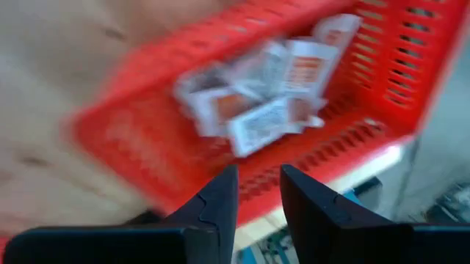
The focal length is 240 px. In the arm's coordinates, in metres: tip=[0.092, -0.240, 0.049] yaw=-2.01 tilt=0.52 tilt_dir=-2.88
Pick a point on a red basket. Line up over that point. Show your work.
Red basket: pixel (154, 128)
Spot straight below the gripper: (228, 114)
Error right in the image ≈ -0.044 m
Error up in the image ≈ -0.006 m
Image right, in the arm's axes = (cos(yaw), sin(yaw)) = (cos(-2.01), sin(-2.01)) = (-0.425, -0.905)
Image up, in the arm's axes = (-sin(yaw), cos(yaw)) = (0.905, -0.425)
Move = error right · image right + error up · image up = -0.044 · (-0.425, -0.905) + (-0.006) · (0.905, -0.425) = (0.013, 0.042) m
Target = tip + move = (0.092, -0.240) + (0.013, 0.042) = (0.105, -0.198) m
Length of the move = √(0.013² + 0.042²) = 0.044 m
Lined up before moving (within 0.02 m)? 0.044 ≥ 0.02, so no
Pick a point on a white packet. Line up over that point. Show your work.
White packet: pixel (257, 127)
Spot straight below the gripper: (228, 114)
Error right in the image ≈ 0.018 m
Error up in the image ≈ -0.013 m
Image right, in the arm's axes = (cos(yaw), sin(yaw)) = (cos(-2.01), sin(-2.01)) = (-0.425, -0.905)
Image up, in the arm's axes = (-sin(yaw), cos(yaw)) = (0.905, -0.425)
Move = error right · image right + error up · image up = 0.018 · (-0.425, -0.905) + (-0.013) · (0.905, -0.425) = (-0.019, -0.011) m
Target = tip + move = (0.092, -0.240) + (-0.019, -0.011) = (0.073, -0.251) m
Length of the move = √((-0.019)² + (-0.011)²) = 0.022 m
Lined up before moving (within 0.02 m)? 0.022 ≥ 0.02, so no
